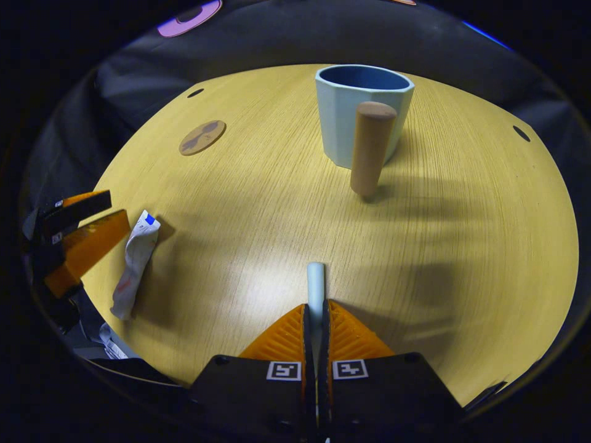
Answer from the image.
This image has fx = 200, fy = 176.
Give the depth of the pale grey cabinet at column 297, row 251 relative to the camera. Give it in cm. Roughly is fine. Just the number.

not visible

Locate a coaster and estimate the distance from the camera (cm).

column 202, row 137, 26 cm

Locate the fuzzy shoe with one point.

not in view

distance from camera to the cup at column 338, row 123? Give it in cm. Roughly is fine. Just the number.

13

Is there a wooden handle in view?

yes

